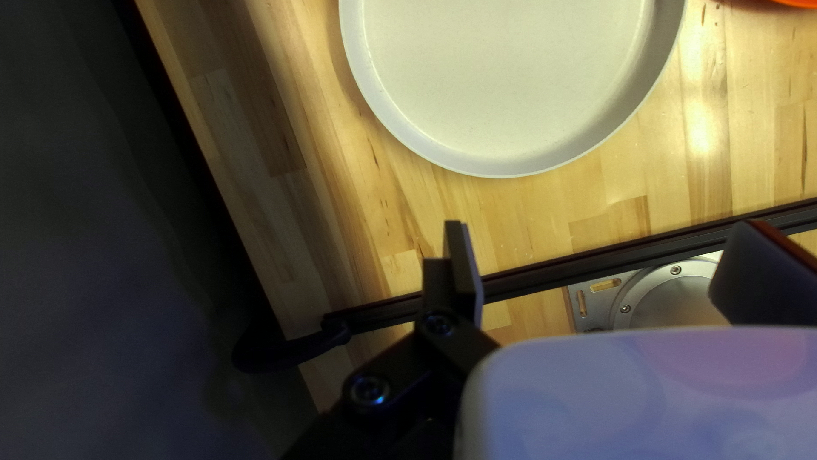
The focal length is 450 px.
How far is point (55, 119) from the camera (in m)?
0.38
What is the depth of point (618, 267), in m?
0.41
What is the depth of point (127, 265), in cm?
41.4
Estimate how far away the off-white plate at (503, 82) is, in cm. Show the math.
True span ≈ 22.3 cm
Opposite edges: (360, 88), (651, 88)
Span in pixels = 651 - 360 = 291 px
Distance = focal length * true span / span in pixels = 450 * 22.3 / 291 = 34.5 cm
